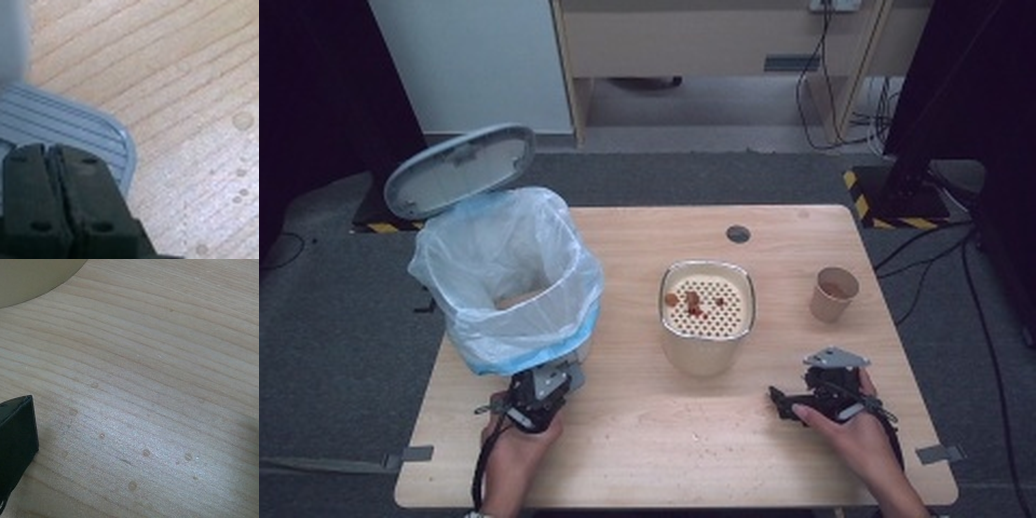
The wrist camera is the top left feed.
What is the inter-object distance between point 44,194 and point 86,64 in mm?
74

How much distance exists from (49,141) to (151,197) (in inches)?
1.31

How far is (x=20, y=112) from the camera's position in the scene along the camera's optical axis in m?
0.115

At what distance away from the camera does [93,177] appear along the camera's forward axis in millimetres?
92

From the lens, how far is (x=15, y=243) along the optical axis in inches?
2.90

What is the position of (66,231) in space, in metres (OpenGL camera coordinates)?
(-0.009, -0.015, -0.079)

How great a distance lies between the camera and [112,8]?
0.543ft

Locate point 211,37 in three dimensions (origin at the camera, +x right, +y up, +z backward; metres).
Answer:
(0.022, 0.026, -0.161)

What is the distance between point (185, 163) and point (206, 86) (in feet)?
0.082

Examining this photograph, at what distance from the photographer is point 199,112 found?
14.6 centimetres

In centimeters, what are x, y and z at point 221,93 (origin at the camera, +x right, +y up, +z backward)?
(2.3, 0.9, -15.0)

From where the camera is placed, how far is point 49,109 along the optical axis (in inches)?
4.61

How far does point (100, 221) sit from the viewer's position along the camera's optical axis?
80mm

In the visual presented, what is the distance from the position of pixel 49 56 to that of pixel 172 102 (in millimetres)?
38

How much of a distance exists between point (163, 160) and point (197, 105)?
0.064 ft

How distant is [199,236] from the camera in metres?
0.128

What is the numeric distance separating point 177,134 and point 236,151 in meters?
0.014

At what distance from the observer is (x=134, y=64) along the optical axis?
0.154 metres
